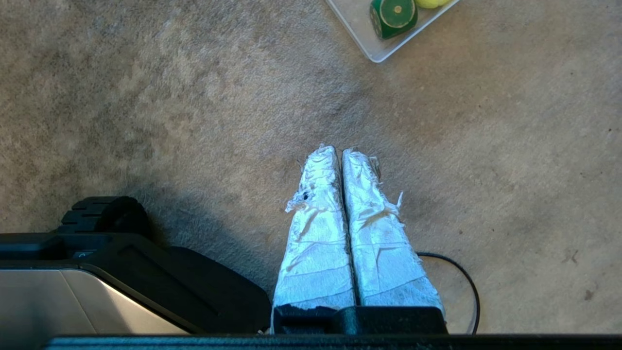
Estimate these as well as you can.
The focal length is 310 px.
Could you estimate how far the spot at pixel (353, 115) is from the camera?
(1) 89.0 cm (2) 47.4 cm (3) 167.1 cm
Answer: 2
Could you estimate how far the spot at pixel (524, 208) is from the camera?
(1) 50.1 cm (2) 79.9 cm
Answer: 1
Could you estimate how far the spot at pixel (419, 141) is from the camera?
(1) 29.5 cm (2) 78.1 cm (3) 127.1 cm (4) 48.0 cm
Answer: 4
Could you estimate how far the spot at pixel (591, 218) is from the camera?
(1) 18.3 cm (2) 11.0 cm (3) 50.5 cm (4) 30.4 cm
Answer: 3
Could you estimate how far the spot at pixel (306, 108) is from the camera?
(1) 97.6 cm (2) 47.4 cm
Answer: 2
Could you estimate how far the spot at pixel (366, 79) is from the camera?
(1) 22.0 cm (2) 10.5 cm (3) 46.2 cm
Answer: 3
